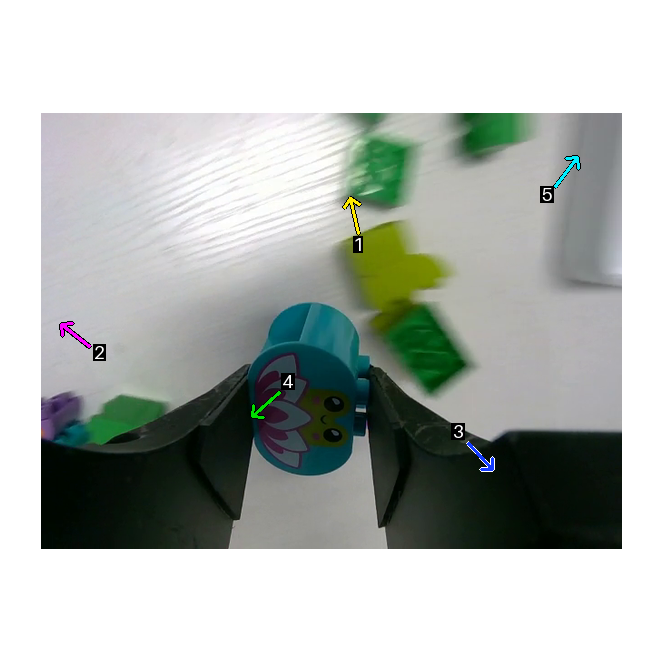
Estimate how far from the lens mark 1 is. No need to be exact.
20cm
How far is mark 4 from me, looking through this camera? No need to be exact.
13cm
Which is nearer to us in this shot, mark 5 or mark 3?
mark 3
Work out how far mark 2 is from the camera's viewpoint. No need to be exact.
20cm
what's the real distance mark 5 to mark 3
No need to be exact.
25cm
